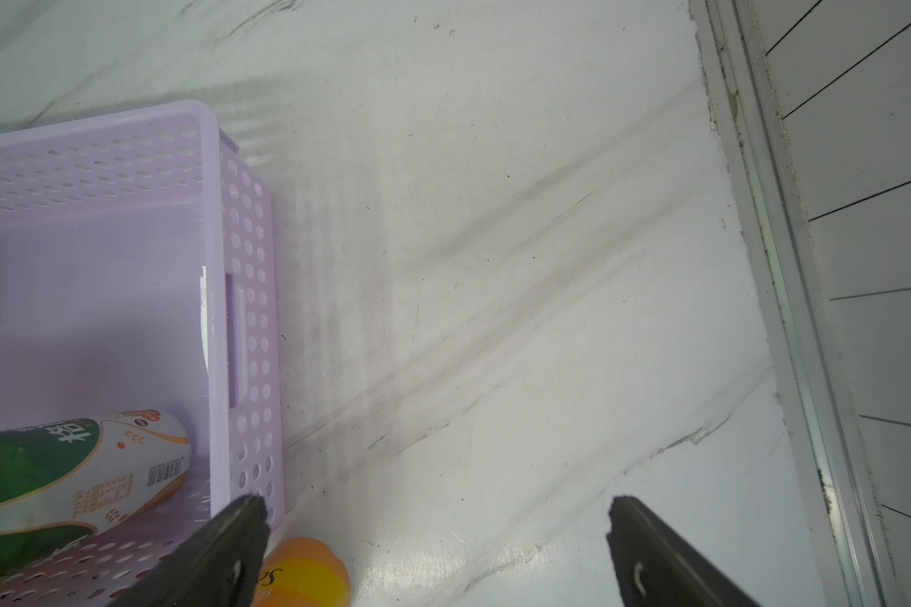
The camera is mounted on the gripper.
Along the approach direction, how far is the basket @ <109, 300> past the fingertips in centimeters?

roughly 19.1 cm

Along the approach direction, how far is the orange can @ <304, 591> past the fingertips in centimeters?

roughly 5.1 cm

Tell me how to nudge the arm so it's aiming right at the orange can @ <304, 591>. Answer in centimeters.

left by 7.6 cm; down by 13.3 cm

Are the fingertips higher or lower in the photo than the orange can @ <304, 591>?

higher

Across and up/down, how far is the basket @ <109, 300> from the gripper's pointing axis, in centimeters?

left by 26.0 cm; down by 3.0 cm

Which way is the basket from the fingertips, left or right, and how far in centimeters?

left by 26.0 cm

